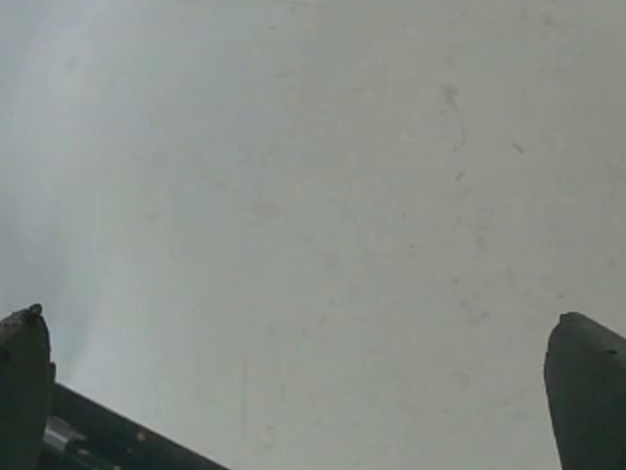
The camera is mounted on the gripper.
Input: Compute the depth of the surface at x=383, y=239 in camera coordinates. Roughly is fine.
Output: 53 centimetres
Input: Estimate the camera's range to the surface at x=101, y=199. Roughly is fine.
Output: 66 centimetres
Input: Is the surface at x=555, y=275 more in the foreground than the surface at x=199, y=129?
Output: yes
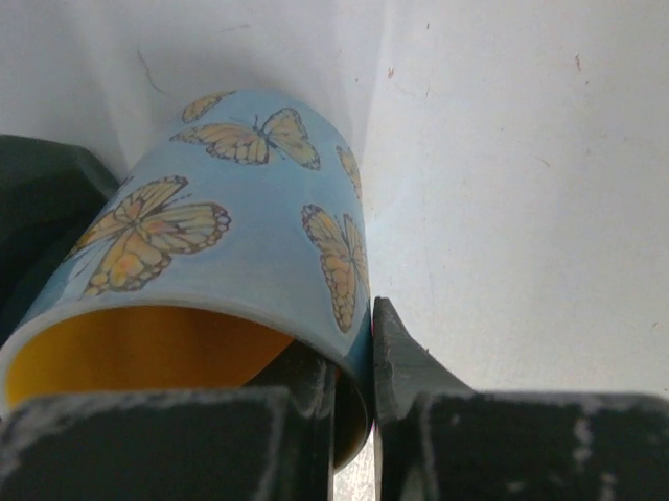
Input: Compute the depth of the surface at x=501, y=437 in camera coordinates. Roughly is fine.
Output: 3 centimetres
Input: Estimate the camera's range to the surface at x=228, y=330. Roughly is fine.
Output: 16 centimetres
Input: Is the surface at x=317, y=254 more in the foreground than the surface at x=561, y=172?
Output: yes
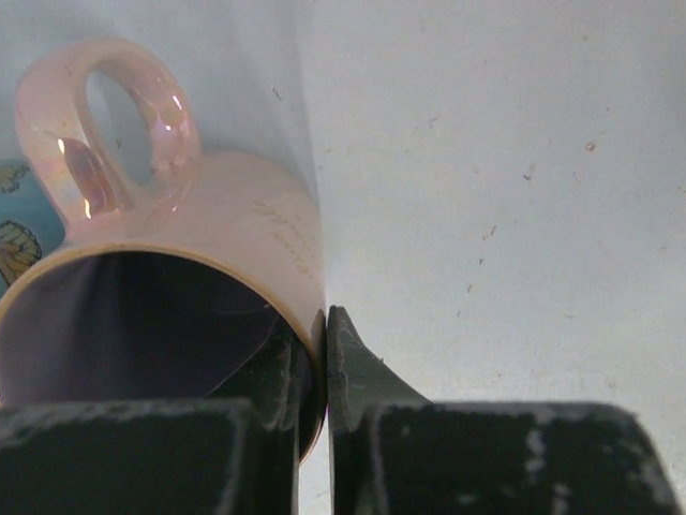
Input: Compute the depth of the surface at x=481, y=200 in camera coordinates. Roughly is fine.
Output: 22 centimetres
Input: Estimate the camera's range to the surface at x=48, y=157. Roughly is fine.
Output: 10 centimetres
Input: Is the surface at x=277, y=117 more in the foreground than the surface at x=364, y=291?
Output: yes
